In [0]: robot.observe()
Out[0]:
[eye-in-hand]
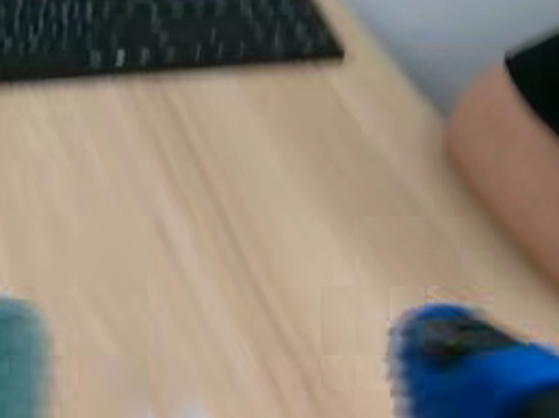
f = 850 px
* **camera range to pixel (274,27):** 73.6 centimetres
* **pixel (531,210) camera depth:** 57.3 centimetres
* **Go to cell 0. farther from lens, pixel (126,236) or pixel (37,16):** pixel (37,16)
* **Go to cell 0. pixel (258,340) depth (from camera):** 49.8 centimetres
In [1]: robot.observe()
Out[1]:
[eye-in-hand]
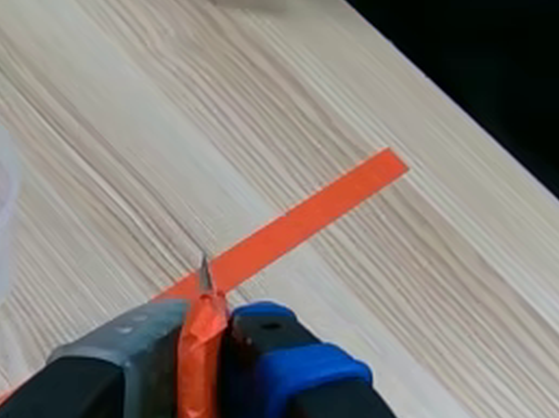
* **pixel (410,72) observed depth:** 56.3 centimetres
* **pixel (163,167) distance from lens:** 48.8 centimetres
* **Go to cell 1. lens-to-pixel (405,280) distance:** 47.5 centimetres
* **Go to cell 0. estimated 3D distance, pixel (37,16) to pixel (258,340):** 34.9 centimetres
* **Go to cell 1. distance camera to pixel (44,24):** 53.0 centimetres
